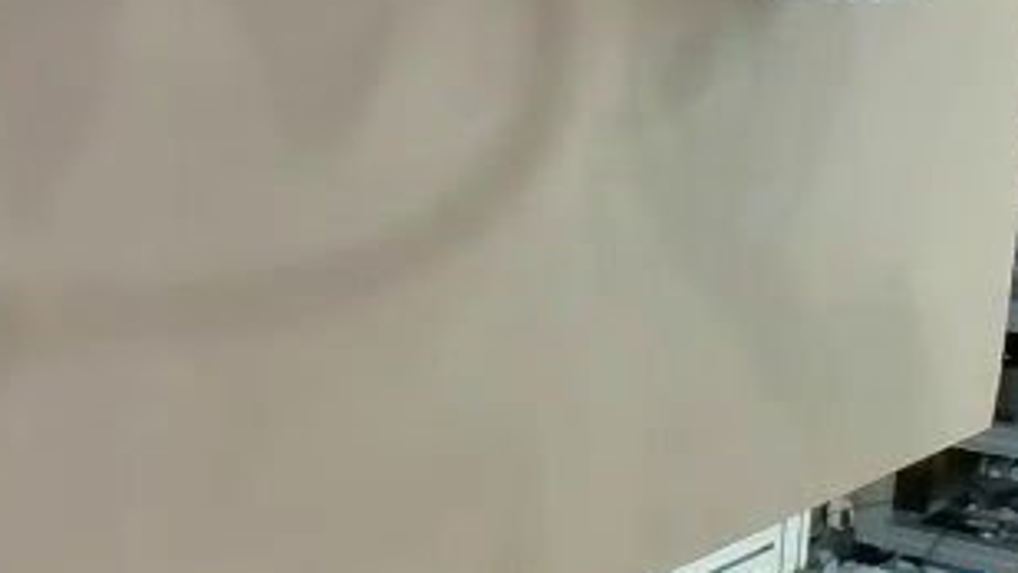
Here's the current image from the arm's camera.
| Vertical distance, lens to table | 12.2in |
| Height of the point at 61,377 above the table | 0.0in |
